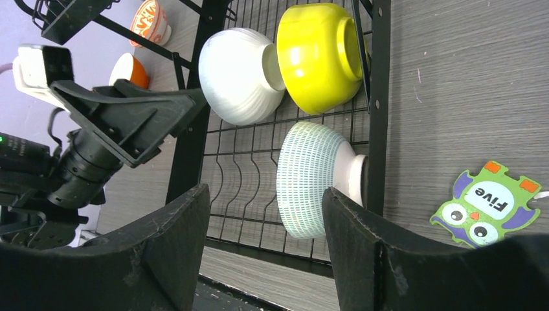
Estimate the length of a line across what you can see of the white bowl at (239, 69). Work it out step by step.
Physical span ≈ 10.6 cm
Edges: (229, 29), (252, 123)
Span in pixels = √((252 - 229)² + (123 - 29)²) = 97 px
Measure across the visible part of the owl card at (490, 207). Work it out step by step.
Physical span ≈ 6.0 cm
Edges: (466, 243), (511, 177)
Span in pixels = √((511 - 466)² + (243 - 177)²) = 80 px
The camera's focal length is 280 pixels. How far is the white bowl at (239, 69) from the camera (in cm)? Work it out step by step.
Depth = focal length × physical span / span in pixels = 280 × 10.6 / 97 = 30.6 cm
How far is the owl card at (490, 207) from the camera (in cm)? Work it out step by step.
Depth = focal length × physical span / span in pixels = 280 × 6.0 / 80 = 21.0 cm
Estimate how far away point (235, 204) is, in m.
0.411
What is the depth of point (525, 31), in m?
0.238
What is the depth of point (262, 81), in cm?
30.8
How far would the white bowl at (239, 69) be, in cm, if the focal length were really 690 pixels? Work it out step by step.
Depth = focal length × physical span / span in pixels = 690 × 10.6 / 97 = 75.4 cm
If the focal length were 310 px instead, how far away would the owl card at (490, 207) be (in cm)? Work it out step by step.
Depth = focal length × physical span / span in pixels = 310 × 6.0 / 80 = 23.2 cm
